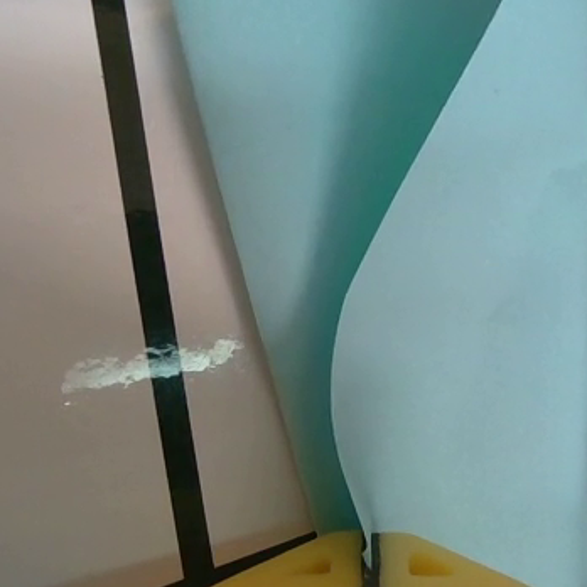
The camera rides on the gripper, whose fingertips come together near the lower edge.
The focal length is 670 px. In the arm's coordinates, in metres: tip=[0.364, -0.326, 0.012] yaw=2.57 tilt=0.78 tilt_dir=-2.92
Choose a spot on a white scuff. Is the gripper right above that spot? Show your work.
White scuff: pixel (145, 366)
Spot straight below the gripper: (359, 562)
Error right in the image ≈ -0.031 m
Error up in the image ≈ 0.029 m
Image right, in the arm's axes = (cos(yaw), sin(yaw)) = (cos(2.57), sin(2.57)) = (-0.841, 0.541)
Image up, in the arm's axes = (-sin(yaw), cos(yaw)) = (-0.541, -0.841)
Move = error right * image right + error up * image up = -0.031 * (-0.841, 0.541) + 0.029 * (-0.541, -0.841) = (0.010, -0.041) m
Target = tip + move = (0.364, -0.326) + (0.010, -0.041) = (0.374, -0.367) m
Distance to move = sqrt(0.010^2 + (-0.041)^2) = 0.042 m
Lined up (within 0.02 m)? 0.042 >= 0.02, so no
